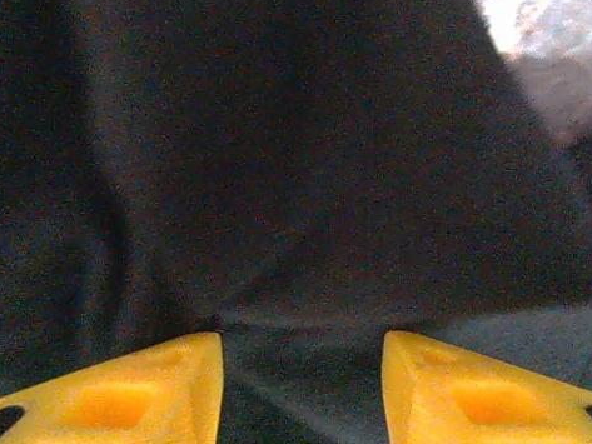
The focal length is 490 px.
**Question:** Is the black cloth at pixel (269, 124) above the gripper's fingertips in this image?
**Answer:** yes

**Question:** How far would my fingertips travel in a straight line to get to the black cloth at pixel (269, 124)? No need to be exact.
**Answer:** approximately 4 cm

